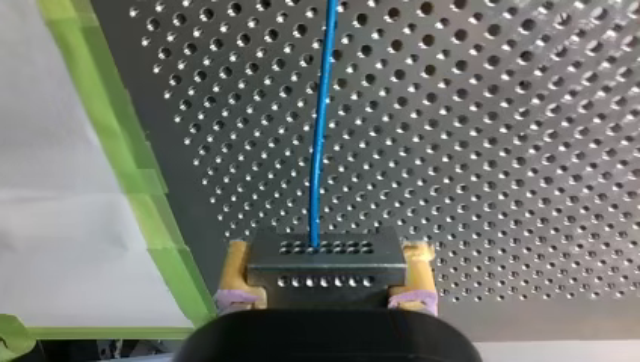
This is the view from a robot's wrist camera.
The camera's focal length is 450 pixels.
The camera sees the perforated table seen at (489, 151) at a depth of thirty-three centimetres.
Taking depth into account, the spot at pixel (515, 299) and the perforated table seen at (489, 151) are sixteen centimetres apart.
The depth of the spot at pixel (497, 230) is thirty-eight centimetres.
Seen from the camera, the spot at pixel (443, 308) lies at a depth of forty-four centimetres.
